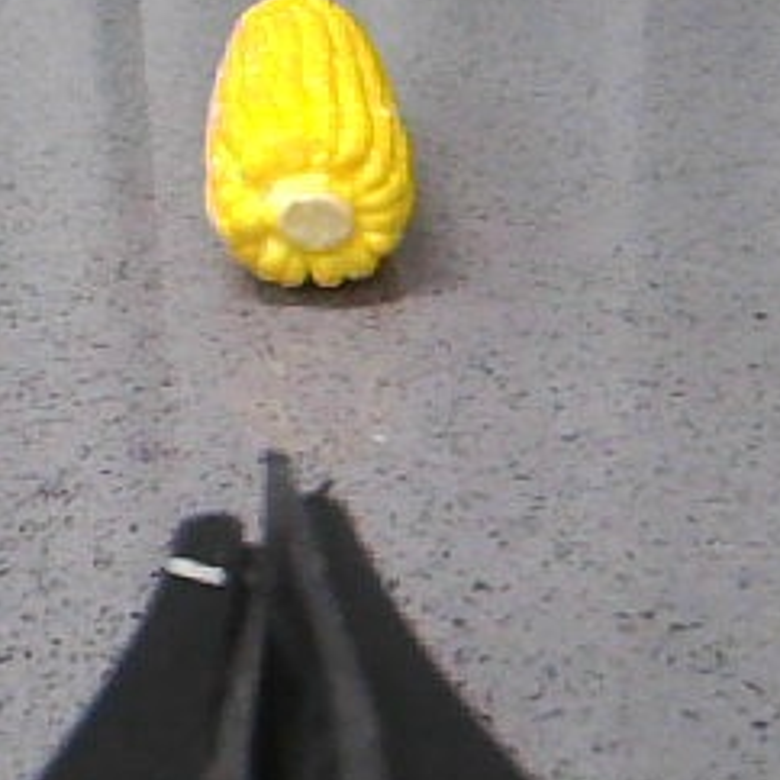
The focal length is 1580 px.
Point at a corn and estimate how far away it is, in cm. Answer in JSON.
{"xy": [314, 136], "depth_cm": 36.9}
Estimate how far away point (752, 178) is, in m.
0.44
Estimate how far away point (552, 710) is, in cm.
24.8
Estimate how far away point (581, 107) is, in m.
0.50
